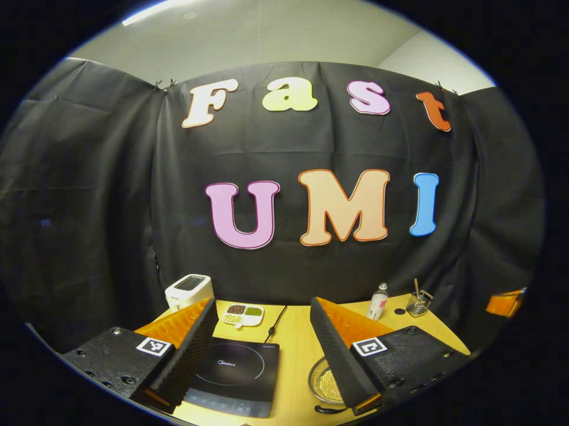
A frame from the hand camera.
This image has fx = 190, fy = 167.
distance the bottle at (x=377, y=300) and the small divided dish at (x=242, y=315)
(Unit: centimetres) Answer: 50.6cm
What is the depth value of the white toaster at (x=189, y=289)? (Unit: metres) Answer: 0.579m
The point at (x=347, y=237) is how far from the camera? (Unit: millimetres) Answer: 656mm
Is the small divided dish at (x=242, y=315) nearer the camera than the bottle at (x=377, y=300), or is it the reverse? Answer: the bottle
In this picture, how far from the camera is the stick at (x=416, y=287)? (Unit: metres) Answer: 0.557m
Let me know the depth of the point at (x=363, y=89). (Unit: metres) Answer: 0.610m
